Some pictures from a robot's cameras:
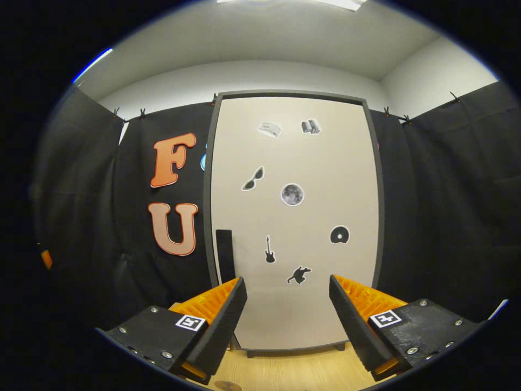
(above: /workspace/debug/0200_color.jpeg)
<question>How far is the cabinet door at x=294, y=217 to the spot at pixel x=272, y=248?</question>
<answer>Roughly 8.3 cm.</answer>
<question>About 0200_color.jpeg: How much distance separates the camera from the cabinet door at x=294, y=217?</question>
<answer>Approximately 33.7 cm.</answer>
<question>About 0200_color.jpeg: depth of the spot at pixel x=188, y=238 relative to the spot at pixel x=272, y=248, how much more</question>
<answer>Estimated 50.0 cm.</answer>
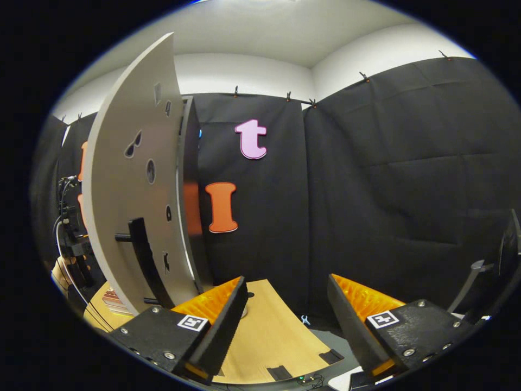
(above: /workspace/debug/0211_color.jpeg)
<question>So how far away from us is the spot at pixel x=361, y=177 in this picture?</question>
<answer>Estimated at 30.7 cm.</answer>
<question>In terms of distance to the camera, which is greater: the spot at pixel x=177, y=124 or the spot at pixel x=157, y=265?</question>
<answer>The farther one is the spot at pixel x=177, y=124.</answer>
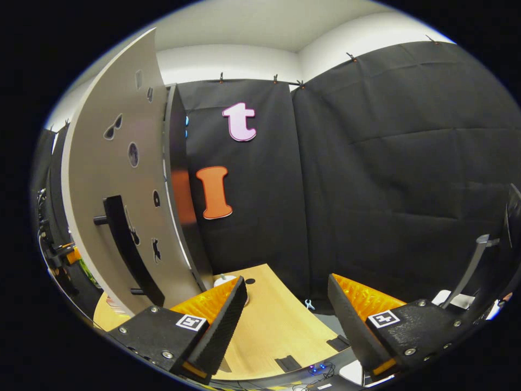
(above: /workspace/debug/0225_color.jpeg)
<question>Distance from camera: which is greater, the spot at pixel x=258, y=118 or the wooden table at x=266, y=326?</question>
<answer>The spot at pixel x=258, y=118 lies farther out.</answer>
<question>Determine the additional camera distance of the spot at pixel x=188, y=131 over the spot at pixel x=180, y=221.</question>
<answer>The spot at pixel x=188, y=131 is farther by 16.8 cm.</answer>
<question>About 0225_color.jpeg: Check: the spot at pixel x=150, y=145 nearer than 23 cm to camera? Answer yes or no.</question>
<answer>yes</answer>
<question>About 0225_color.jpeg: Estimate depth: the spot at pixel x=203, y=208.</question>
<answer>The spot at pixel x=203, y=208 sits about 36.4 cm away.</answer>
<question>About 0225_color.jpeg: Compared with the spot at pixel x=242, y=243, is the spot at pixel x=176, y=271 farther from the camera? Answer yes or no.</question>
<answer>no</answer>
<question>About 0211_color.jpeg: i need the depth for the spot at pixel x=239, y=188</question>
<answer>It's about 39.1 cm away.</answer>
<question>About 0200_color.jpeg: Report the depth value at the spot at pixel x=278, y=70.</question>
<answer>Close to 110.5 cm.</answer>
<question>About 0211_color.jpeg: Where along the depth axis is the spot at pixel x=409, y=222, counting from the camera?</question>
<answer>Its depth is about 20.3 cm.</answer>
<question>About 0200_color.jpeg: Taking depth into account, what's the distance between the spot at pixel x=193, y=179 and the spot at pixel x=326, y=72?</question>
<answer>I'd say 160.4 cm.</answer>
